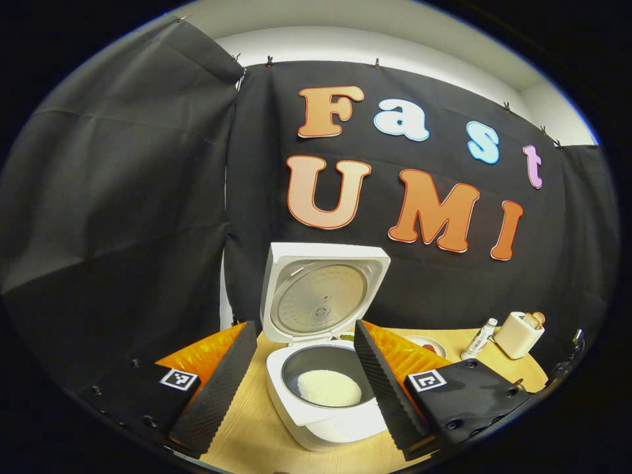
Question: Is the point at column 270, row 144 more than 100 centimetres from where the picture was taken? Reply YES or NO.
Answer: NO

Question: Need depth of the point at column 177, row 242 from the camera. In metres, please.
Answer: roughly 0.59 metres

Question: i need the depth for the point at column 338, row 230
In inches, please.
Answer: roughly 32 inches

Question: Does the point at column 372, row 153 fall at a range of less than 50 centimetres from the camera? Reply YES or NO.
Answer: NO

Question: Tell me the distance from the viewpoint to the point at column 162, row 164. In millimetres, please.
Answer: roughly 463 millimetres

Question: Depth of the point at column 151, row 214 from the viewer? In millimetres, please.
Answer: roughly 459 millimetres

